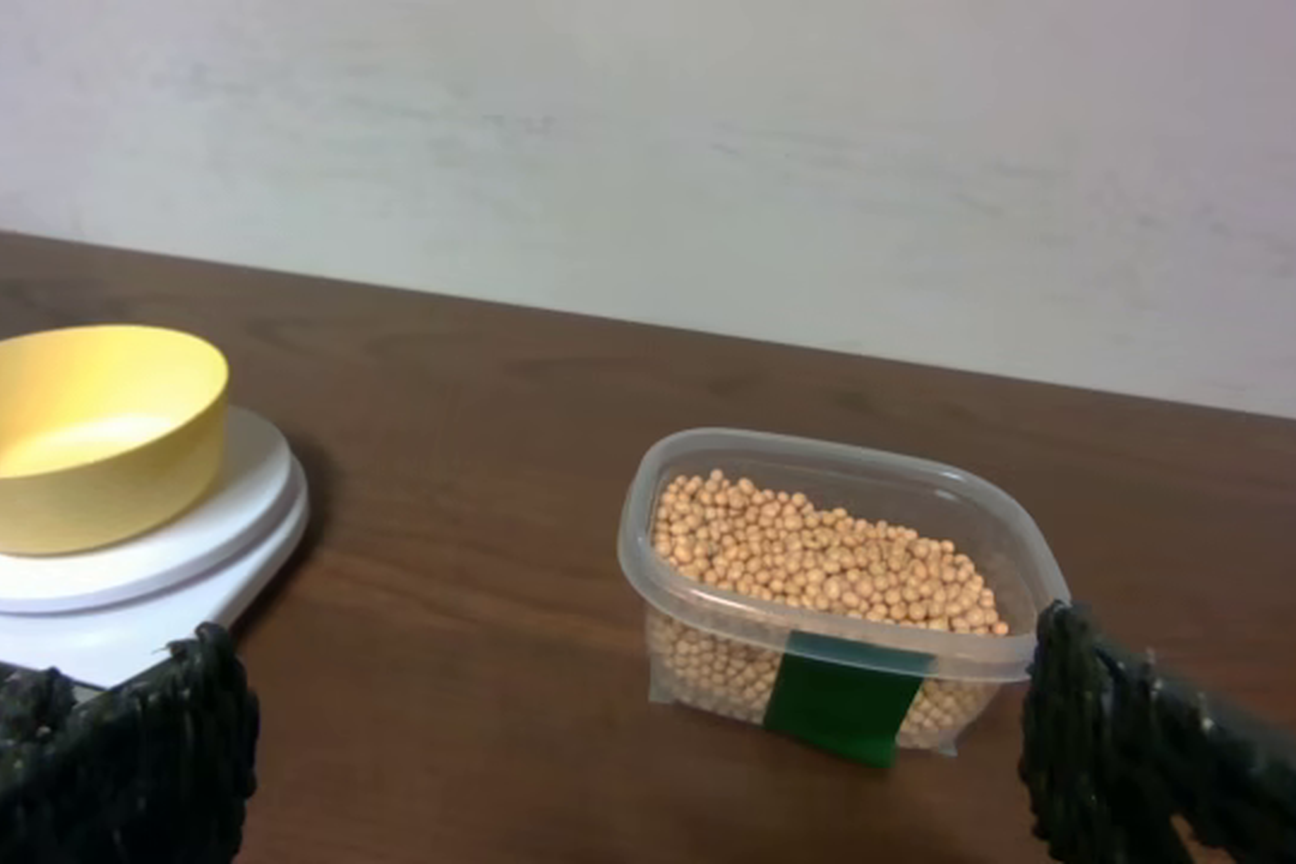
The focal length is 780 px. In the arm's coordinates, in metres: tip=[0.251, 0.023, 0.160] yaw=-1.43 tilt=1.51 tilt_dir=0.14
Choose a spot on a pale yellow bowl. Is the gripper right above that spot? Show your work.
Pale yellow bowl: at (51, 435)
Where the gripper would land: below the image
Error right in the image ≈ -0.245 m
Error up in the image ≈ 0.228 m
Image right, in the arm's axes = (cos(yaw), sin(yaw)) = (cos(-1.43), sin(-1.43)) = (0.140, -0.990)
Image up, in the arm's axes = (-sin(yaw), cos(yaw)) = (0.990, 0.140)
Move = error right × image right + error up × image up = -0.245 × (0.140, -0.990) + 0.228 × (0.990, 0.140) = (0.191, 0.274) m
Goal = tip + move = (0.251, 0.023) + (0.191, 0.274) = (0.442, 0.297) m
Distance to move = √(0.191² + 0.274²) = 0.334 m
Lined up (within 0.02 m)? 0.334 ≥ 0.02, so no
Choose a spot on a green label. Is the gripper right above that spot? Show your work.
Green label: at (841, 704)
Where the gripper would land: below the image
Error right in the image ≈ 0.084 m
Error up in the image ≈ 0.125 m
Image right, in the arm's axes = (cos(yaw), sin(yaw)) = (cos(-1.43), sin(-1.43)) = (0.140, -0.990)
Image up, in the arm's axes = (-sin(yaw), cos(yaw)) = (0.990, 0.140)
Move = error right × image right + error up × image up = 0.084 × (0.140, -0.990) + 0.125 × (0.990, 0.140) = (0.136, -0.066) m
Goal = tip + move = (0.251, 0.023) + (0.136, -0.066) = (0.387, -0.043) m
Distance to move = √(0.136² + (-0.066)²) = 0.151 m
Lined up (within 0.02 m)? 0.151 ≥ 0.02, so no
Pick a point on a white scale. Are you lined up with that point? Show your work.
White scale: at (85, 613)
Where the gripper would land: below the image
Error right in the image ≈ -0.190 m
Error up in the image ≈ 0.150 m
Image right, in the arm's axes = (cos(yaw), sin(yaw)) = (cos(-1.43), sin(-1.43)) = (0.140, -0.990)
Image up, in the arm's axes = (-sin(yaw), cos(yaw)) = (0.990, 0.140)
Move = error right × image right + error up × image up = -0.190 × (0.140, -0.990) + 0.150 × (0.990, 0.140) = (0.122, 0.209) m
Goal = tip + move = (0.251, 0.023) + (0.122, 0.209) = (0.373, 0.232) m
Distance to move = √(0.122² + 0.209²) = 0.242 m
Lined up (within 0.02 m)? 0.242 ≥ 0.02, so no
